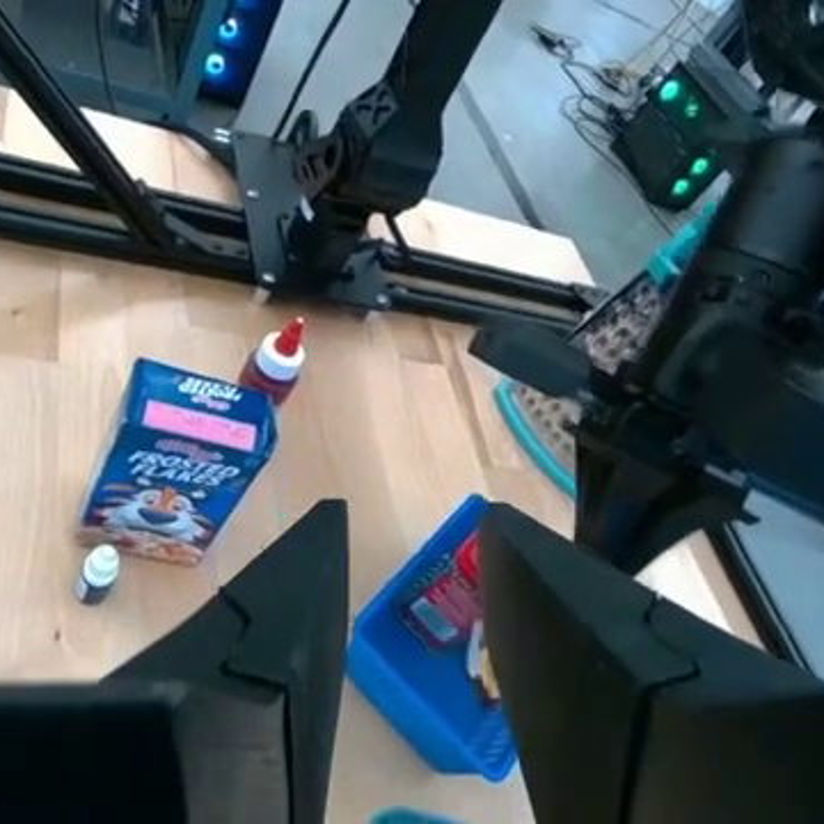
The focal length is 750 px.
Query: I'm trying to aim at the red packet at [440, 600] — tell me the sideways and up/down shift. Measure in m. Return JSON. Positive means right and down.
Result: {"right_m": 0.043, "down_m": 0.213}
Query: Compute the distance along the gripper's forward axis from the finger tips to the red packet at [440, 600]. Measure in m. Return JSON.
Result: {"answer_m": 0.289}
